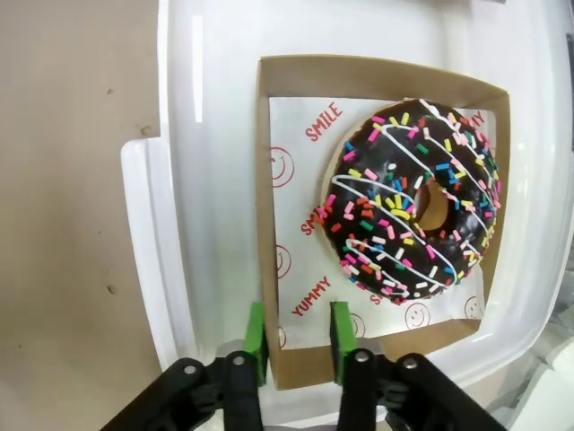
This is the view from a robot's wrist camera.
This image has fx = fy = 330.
Query: Estimate the distance that separates point (x=238, y=83) and point (x=442, y=233).
a. 3.7 cm b. 6.3 cm c. 2.1 cm d. 10.7 cm
Result: d
Query: Is the distance from the camera to point (x=290, y=328) smaller than the distance from the camera to point (x=238, y=83)?
a. No b. Yes
Result: a
Query: Find the distance between point (x=442, y=233) and the camera.
a. 12.8 cm b. 8.6 cm c. 18.9 cm d. 27.9 cm
Result: a
Query: What is the distance between the camera and point (x=159, y=43)?
a. 11.3 cm b. 25.3 cm c. 16.9 cm
Result: a
Query: Camera distance of point (x=41, y=114)?
a. 31.0 cm b. 11.1 cm c. 51.8 cm d. 18.5 cm
Result: b
Query: Estimate how far from the lens point (x=34, y=241) is.
a. 12.5 cm b. 5.8 cm
Result: a
Query: Estimate depth: point (x=226, y=243).
a. 83.2 cm b. 14.7 cm c. 26.2 cm d. 46.7 cm
Result: b
